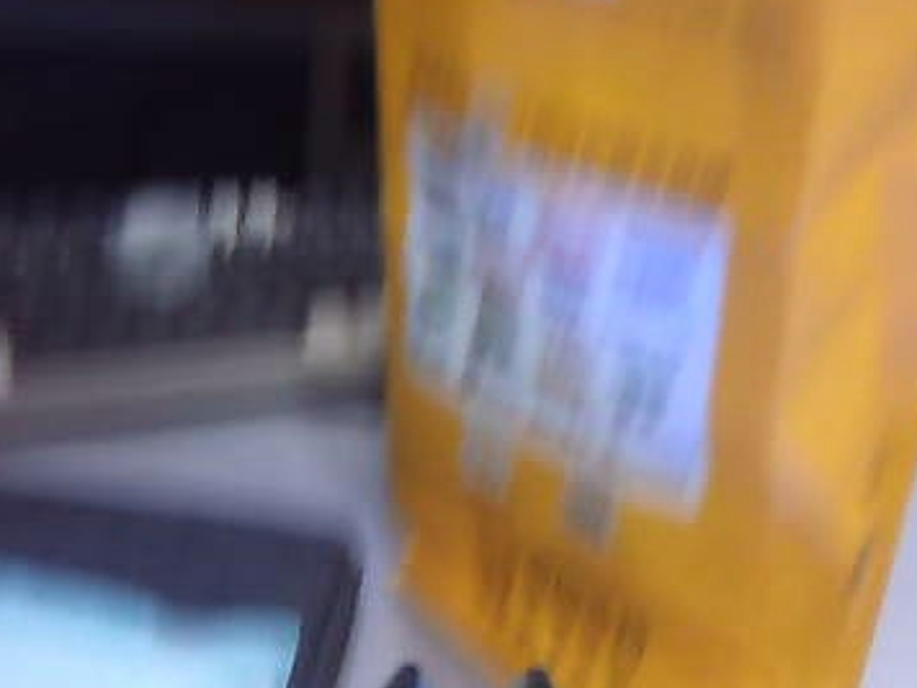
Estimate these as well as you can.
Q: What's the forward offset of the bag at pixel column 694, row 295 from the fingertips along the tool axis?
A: 18.2cm
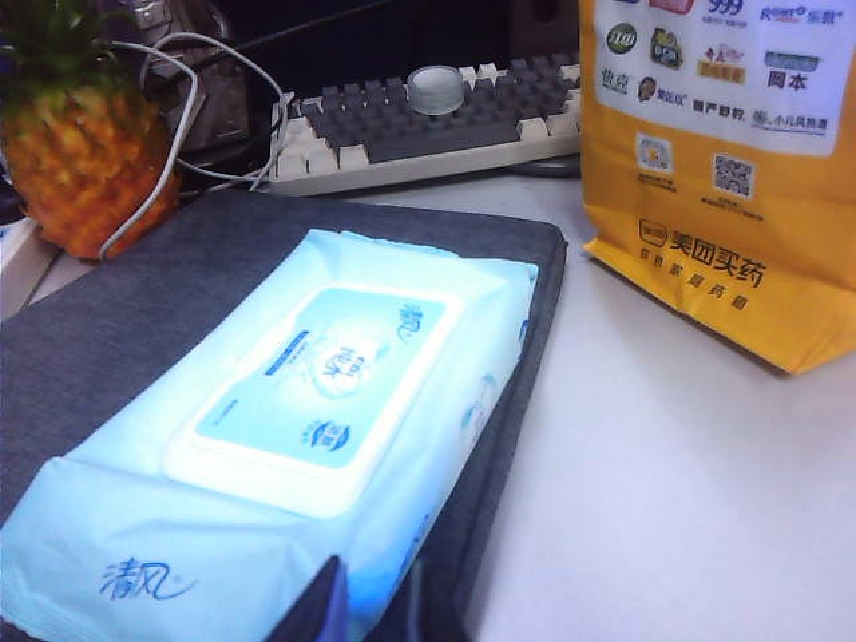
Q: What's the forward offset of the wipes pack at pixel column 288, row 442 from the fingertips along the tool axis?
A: 8.9cm
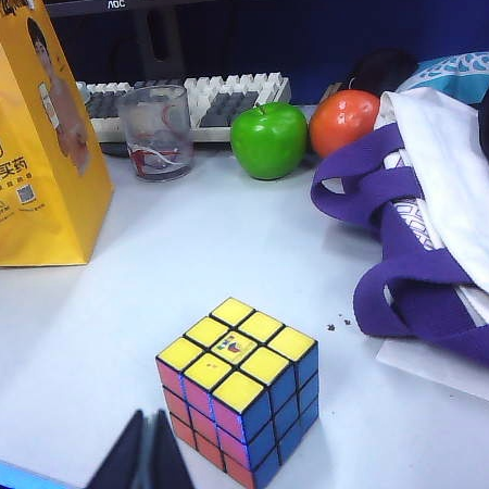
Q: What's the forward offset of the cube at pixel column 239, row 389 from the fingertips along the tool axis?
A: 8.8cm
